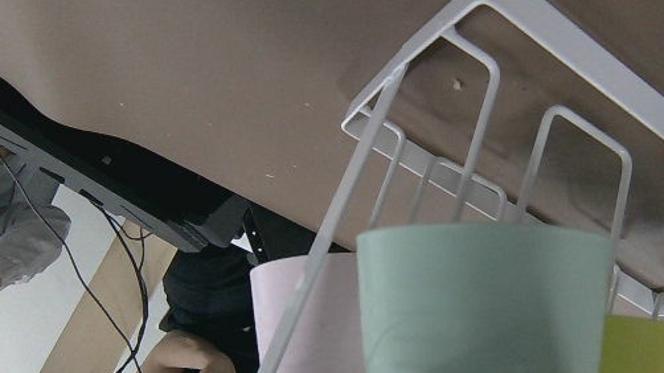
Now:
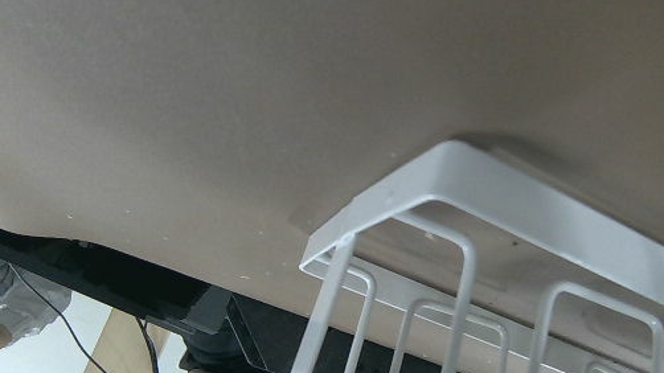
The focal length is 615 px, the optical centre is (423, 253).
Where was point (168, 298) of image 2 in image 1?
[189, 205]
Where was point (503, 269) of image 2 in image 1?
[510, 126]
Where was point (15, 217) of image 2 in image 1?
[68, 104]
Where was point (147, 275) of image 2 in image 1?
[171, 183]
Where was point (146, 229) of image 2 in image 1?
[194, 114]
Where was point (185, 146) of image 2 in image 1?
out of view
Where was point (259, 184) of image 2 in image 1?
[325, 38]
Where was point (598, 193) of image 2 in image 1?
[593, 21]
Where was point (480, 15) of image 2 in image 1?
out of view
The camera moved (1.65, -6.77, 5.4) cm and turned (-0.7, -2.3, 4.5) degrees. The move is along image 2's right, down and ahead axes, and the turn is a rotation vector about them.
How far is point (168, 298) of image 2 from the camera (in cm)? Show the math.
Match in image 1: (189, 205)
Lens distortion: small
Corrected for the turn = (189, 205) rotated by (0.7, 2.3, -4.5) degrees = (213, 215)
Disparity in y = 215 − 298 = -83 px
Pixels from centre = 215 − 253 = -38 px
Depth = (focal length × move down − pixels from centre × move ahead) ÷ disparity = (615 × (-6.77) − (-38) × 5.4) ÷ (-83) = (-4163.55 − (-205.2)) ÷ (-83) = -3958.35 ÷ (-83) = 47.7 cm
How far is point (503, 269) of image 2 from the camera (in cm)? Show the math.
Match in image 1: (510, 126)
Lens distortion: small
Corrected for the turn = (510, 126) rotated by (0.7, 2.3, -4.5) degrees = (525, 110)
Disparity in y = 110 − 269 = -159 px
Pixels from centre = 110 − 253 = -143 px
Depth = (focal length × move down − pixels from centre × move ahead) ÷ disparity = (615 × (-6.77) − (-143) × 5.4) ÷ (-159) = (-4163.55 − (-772.2)) ÷ (-159) = -3391.35 ÷ (-159) = 21.3 cm
